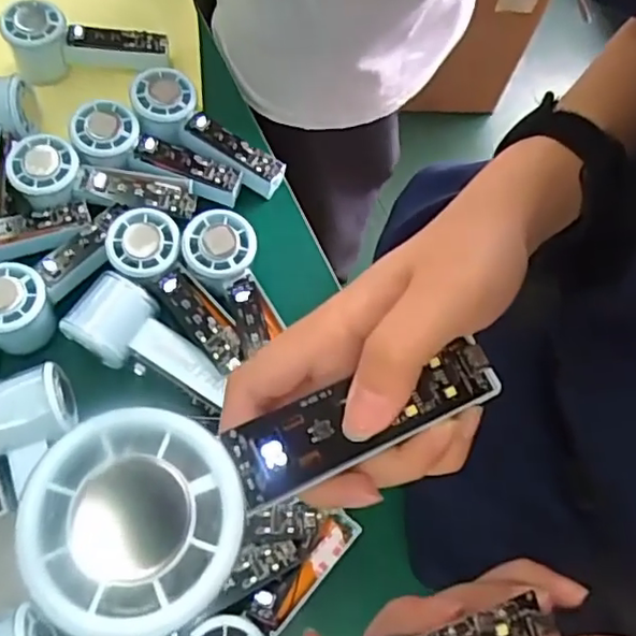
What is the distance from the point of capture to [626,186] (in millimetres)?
279

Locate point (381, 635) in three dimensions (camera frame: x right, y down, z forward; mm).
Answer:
(21, 106, 226)

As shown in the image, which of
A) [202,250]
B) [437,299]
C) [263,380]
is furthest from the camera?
[202,250]

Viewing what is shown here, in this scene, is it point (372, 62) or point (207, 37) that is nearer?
point (372, 62)

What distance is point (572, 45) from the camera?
1.404m

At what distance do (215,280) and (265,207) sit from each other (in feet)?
0.354

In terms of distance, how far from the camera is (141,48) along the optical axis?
0.589 meters

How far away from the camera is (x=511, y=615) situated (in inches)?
8.27

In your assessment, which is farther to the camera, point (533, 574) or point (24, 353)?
point (24, 353)

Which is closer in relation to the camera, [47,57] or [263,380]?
[263,380]

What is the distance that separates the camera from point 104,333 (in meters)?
0.475

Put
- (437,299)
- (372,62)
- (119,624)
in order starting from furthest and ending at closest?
(372,62), (437,299), (119,624)

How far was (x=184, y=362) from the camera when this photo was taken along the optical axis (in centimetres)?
50.1

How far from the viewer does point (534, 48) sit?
137.8 centimetres

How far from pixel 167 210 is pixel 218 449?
38.1 centimetres

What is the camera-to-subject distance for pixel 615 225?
0.920 feet

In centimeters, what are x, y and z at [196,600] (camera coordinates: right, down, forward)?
(-3.1, 7.2, 16.9)

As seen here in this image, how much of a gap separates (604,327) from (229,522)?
175mm

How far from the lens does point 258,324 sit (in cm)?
50.8

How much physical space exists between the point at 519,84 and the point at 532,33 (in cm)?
16.5

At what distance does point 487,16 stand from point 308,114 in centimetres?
74.1

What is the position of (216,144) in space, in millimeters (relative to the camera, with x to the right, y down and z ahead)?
(-89, -153, 553)

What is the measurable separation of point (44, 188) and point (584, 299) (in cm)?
41.9
